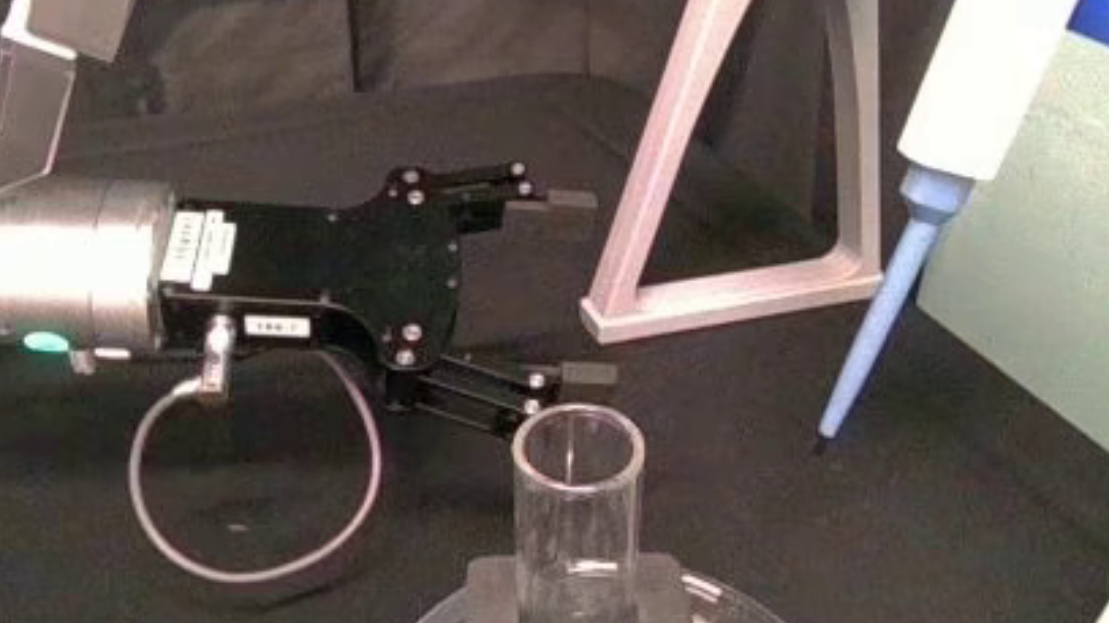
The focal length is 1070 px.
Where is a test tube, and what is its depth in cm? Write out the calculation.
Position in the image: (577, 450)
Opposite edges: (520, 606), (634, 606)
Size in the image = 634 - 520 = 114 px
Real size ≈ 1.5 cm
Depth = focal length × real size / size in the image = 1070 × 1.5 / 114 = 14.1 cm
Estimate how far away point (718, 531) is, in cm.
42.0
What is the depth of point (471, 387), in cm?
34.3
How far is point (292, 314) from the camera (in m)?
0.34
